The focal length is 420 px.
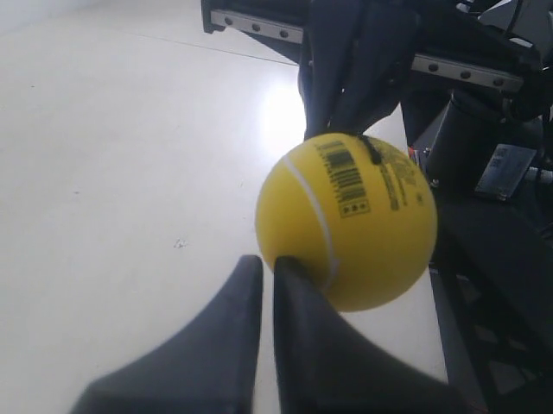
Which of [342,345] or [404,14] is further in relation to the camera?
[404,14]

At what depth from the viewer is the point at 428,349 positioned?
31.6 cm

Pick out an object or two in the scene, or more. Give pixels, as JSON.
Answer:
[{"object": "barcode", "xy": [345, 169]}]

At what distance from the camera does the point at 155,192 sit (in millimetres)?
423

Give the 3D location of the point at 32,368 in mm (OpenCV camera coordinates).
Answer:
(-150, 112, 266)

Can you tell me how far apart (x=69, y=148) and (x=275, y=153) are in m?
0.229

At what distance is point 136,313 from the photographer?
1.005 feet

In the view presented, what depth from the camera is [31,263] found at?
0.332 meters

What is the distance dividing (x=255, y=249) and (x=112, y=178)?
0.561 feet

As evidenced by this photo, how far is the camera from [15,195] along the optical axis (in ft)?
1.291

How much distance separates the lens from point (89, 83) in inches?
24.08

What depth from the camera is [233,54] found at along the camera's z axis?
0.786 meters

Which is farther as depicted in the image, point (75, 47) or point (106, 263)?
point (75, 47)

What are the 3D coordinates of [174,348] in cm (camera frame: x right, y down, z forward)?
(-1.6, 2.6, 6.9)

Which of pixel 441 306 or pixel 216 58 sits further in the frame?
pixel 216 58

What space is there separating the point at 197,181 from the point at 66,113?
0.212 metres

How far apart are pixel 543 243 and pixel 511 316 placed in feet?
0.340

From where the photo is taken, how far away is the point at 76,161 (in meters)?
0.448
